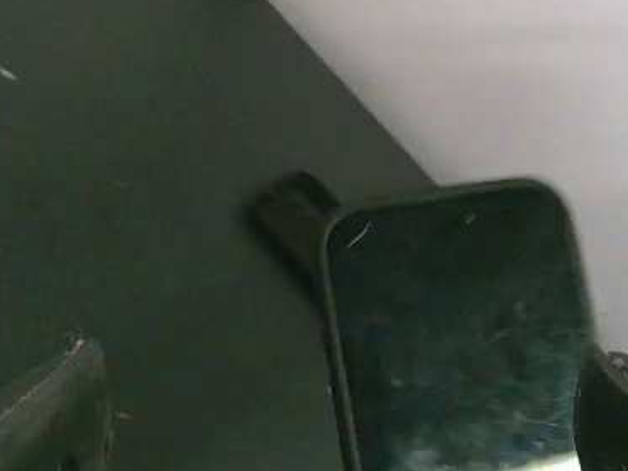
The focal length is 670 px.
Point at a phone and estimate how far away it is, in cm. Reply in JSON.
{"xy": [456, 304], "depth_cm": 17.5}
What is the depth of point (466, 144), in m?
0.679
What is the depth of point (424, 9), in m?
0.669
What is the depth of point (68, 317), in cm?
36.8
